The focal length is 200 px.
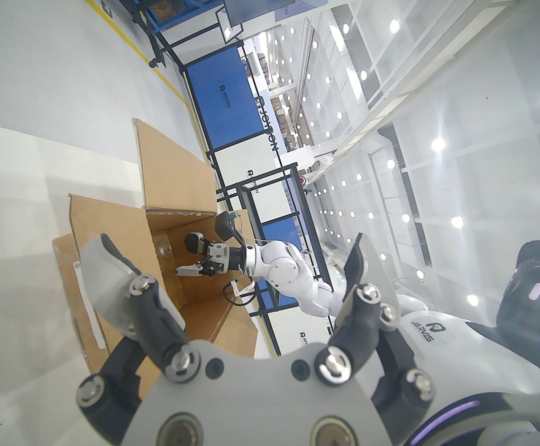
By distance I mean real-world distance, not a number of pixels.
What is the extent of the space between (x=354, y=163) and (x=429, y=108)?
2191 mm

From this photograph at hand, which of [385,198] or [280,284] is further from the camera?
[385,198]

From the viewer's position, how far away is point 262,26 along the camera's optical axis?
2.697m

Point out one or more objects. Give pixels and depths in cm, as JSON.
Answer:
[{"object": "box", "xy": [176, 199], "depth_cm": 34.4}]

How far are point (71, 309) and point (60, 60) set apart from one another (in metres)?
1.714

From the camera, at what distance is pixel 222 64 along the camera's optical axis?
124.84 inches

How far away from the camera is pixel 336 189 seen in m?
6.551

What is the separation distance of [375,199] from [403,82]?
2703 millimetres

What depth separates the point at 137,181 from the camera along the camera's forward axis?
52.4 cm

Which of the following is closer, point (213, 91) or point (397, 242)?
point (213, 91)

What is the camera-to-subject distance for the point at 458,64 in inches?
125.52

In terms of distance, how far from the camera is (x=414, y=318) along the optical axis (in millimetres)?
458

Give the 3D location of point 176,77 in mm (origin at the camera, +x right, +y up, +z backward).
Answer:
(-1256, 2305, -3009)

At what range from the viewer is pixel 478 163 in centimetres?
328.5

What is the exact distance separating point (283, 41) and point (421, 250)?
6.164 metres

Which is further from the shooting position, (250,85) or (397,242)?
(397,242)

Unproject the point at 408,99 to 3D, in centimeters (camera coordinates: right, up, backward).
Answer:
(312.4, 263.4, -398.1)

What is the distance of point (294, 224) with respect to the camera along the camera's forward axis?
10.943ft
